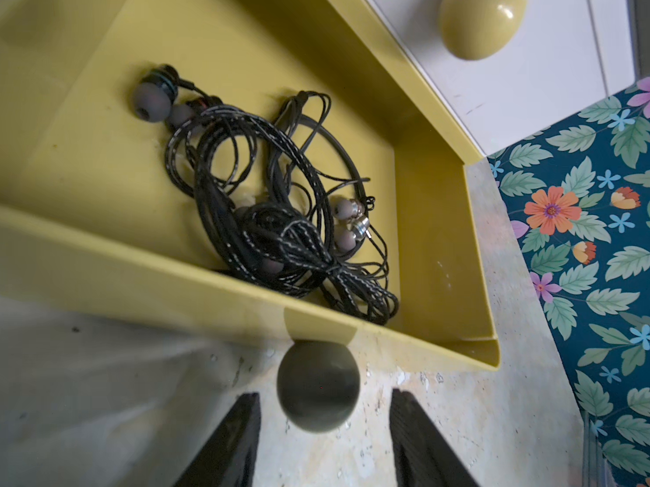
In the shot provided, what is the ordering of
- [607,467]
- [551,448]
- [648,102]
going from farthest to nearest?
[607,467] → [648,102] → [551,448]

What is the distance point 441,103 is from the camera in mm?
148

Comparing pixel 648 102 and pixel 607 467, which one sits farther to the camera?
pixel 607 467

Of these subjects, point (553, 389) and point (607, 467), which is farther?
point (607, 467)

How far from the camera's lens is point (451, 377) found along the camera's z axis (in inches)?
9.04

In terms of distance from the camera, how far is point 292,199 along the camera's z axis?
153 millimetres

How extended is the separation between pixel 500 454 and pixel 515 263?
344 millimetres

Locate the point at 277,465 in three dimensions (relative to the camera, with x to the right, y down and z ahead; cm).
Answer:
(-1.8, 8.1, 11.5)

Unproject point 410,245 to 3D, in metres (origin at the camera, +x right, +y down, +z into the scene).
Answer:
(0.059, 0.001, 0.203)

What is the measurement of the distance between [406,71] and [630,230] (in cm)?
64.3

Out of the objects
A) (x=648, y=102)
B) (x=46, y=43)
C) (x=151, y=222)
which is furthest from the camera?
(x=648, y=102)

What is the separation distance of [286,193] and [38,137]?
83 millimetres

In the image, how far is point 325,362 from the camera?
93 millimetres

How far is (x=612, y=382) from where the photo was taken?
54.6 centimetres

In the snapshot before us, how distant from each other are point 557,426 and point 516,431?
7.07 inches

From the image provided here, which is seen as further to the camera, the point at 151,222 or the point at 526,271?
the point at 526,271

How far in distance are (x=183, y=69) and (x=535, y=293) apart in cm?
65.1

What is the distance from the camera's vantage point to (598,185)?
541mm

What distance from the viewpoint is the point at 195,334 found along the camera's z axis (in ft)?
0.343

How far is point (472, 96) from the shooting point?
0.145 meters

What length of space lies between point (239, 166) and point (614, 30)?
164 mm

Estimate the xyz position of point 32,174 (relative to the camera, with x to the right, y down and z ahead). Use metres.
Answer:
(-0.082, -0.018, 0.083)

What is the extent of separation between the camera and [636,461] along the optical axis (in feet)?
1.740
